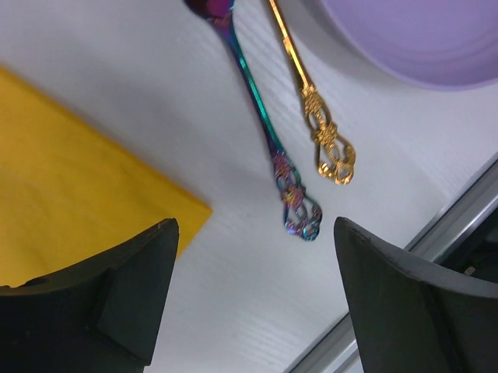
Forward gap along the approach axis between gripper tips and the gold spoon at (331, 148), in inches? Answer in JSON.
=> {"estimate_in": 2.1}
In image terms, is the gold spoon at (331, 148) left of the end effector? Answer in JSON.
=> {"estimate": false}
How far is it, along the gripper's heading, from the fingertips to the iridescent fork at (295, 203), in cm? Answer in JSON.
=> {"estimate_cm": 3.2}
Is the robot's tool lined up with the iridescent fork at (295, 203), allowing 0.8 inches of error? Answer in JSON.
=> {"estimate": false}
